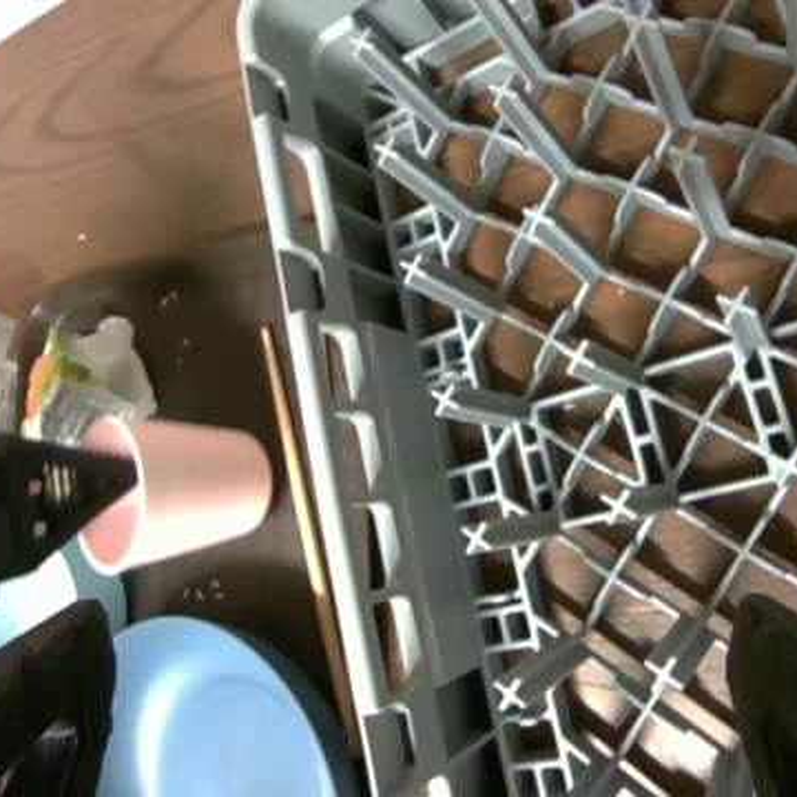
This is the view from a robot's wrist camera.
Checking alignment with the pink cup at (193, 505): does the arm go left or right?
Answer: Left
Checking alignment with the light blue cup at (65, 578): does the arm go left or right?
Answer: Left
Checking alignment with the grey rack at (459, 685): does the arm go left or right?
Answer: Right
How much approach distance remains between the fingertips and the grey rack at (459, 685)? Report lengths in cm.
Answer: About 16.1 cm
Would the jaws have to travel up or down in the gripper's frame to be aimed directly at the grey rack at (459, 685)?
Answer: Down
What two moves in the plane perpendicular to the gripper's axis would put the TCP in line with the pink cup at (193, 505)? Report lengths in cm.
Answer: Left 11.9 cm and down 13.1 cm
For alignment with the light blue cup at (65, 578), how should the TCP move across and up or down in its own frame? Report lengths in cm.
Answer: Left 21.9 cm and down 21.0 cm
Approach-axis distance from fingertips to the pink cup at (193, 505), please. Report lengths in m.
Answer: About 0.236 m
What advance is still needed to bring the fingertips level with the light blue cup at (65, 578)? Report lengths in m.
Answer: About 0.274 m
